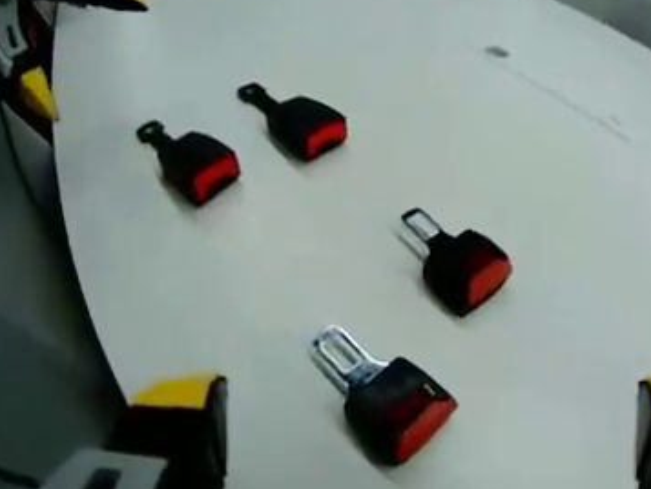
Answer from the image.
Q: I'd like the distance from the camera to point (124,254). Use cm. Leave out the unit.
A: 27.6
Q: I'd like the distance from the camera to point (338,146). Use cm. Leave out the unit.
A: 34.5
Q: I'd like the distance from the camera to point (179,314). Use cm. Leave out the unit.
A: 24.6
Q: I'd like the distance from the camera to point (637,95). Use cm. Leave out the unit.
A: 44.9
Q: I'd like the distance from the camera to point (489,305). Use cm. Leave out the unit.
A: 24.3
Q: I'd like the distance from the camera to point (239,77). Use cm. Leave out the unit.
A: 43.0
